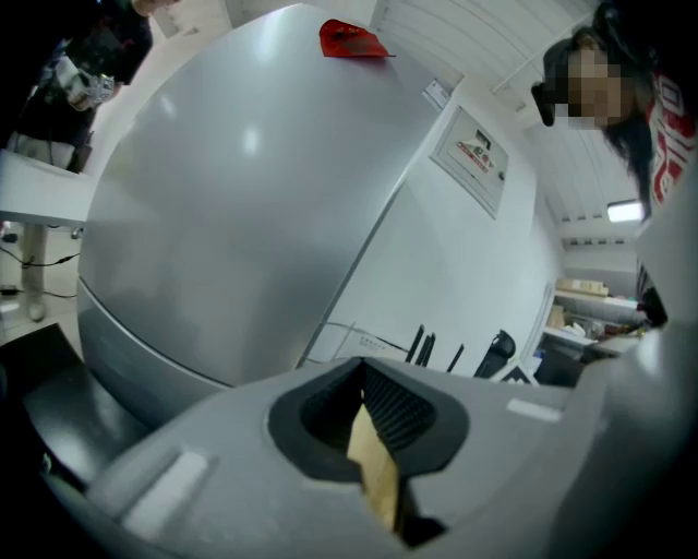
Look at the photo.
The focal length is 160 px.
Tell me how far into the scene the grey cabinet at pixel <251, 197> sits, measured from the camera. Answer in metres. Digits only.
0.184
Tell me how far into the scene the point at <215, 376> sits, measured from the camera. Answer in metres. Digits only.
0.201
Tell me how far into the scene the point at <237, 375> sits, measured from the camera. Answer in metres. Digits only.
0.215
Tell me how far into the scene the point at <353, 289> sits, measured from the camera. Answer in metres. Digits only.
0.566
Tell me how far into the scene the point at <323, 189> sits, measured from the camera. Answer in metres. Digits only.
0.215
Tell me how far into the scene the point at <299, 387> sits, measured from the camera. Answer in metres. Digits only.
0.066
